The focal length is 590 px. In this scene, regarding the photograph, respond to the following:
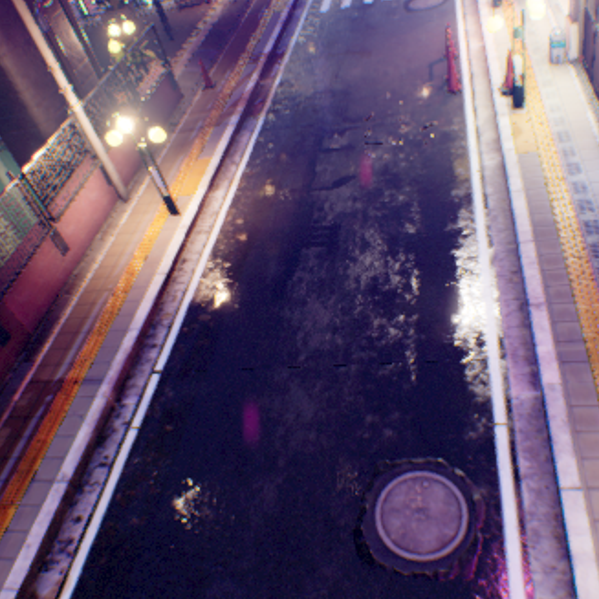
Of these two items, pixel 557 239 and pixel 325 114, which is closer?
pixel 557 239

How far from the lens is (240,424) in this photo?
835 cm

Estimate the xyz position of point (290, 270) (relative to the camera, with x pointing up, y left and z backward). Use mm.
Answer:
(542, 146, -10465)

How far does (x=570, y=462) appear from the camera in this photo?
6.51m

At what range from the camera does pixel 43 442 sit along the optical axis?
878cm

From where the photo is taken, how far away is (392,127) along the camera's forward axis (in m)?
13.1

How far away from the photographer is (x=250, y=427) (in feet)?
27.1

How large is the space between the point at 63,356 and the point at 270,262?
388 cm

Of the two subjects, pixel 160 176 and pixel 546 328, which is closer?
pixel 546 328

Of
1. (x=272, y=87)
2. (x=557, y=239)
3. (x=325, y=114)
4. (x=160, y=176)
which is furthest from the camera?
(x=272, y=87)

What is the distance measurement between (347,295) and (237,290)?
81.1 inches

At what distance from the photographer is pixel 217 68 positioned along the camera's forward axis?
704 inches

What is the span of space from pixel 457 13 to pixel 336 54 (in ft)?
12.4

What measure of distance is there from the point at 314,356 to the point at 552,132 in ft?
21.5

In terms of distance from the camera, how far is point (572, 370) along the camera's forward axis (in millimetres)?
7313

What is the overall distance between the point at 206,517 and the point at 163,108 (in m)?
11.5

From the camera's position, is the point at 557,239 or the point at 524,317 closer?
the point at 524,317

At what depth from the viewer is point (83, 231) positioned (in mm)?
12076

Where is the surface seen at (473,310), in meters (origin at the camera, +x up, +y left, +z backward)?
(-0.15, -2.62, -8.70)

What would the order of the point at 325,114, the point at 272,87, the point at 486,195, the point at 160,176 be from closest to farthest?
the point at 486,195, the point at 160,176, the point at 325,114, the point at 272,87

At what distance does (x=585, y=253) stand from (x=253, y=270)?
5527 millimetres

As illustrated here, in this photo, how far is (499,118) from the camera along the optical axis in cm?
1188

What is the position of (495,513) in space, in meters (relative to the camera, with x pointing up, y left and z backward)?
(-2.37, -2.19, -6.56)
